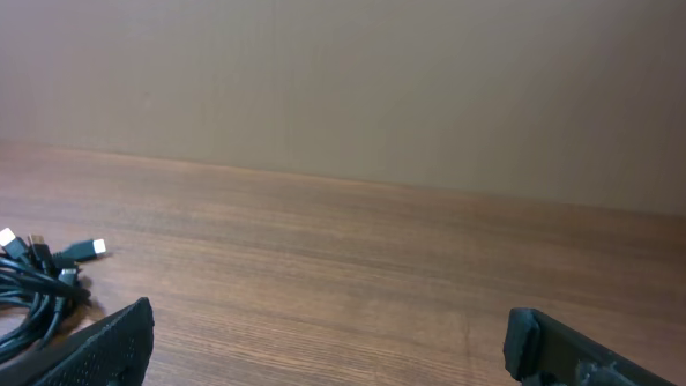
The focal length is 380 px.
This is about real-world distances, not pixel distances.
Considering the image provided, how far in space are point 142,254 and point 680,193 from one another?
2.456ft

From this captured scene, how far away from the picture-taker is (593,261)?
45.0 cm

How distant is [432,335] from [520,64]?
0.398m

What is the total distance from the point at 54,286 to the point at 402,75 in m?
0.486

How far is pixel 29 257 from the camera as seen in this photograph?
335mm

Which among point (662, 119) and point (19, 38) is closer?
point (662, 119)

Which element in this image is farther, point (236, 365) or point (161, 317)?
point (161, 317)

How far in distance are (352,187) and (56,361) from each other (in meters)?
0.546

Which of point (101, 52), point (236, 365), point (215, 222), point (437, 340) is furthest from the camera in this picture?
point (101, 52)

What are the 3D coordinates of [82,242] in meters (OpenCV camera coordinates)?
(-0.288, 0.054, 0.406)

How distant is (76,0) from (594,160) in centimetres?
84.4

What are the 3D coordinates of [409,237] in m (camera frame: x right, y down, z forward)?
(0.084, 0.056, 0.479)

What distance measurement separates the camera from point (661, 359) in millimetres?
324

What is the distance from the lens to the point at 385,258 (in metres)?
0.437

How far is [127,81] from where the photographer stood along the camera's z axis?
63.1 centimetres

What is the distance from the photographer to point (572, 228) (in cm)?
52.2

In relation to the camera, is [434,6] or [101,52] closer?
[434,6]

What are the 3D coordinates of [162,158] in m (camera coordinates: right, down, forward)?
(-0.332, -0.063, 0.678)

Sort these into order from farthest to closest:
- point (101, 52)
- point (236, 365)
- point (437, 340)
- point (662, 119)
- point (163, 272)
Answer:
1. point (101, 52)
2. point (662, 119)
3. point (163, 272)
4. point (437, 340)
5. point (236, 365)

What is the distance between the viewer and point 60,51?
625 mm

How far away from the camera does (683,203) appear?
570 mm

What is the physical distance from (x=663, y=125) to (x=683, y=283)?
9.21 inches

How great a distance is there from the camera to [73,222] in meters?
0.470
